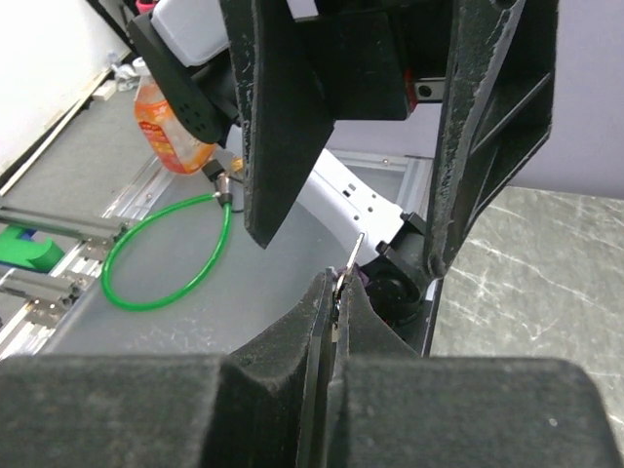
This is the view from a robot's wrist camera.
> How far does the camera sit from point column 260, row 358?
I'd estimate 7.8 centimeters.
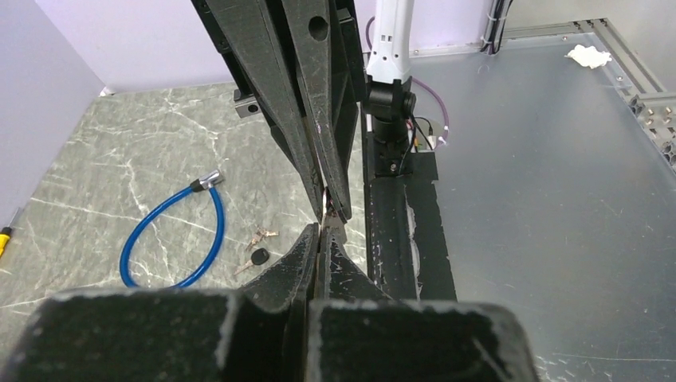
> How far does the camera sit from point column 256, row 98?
I'd estimate 18.0 centimeters.
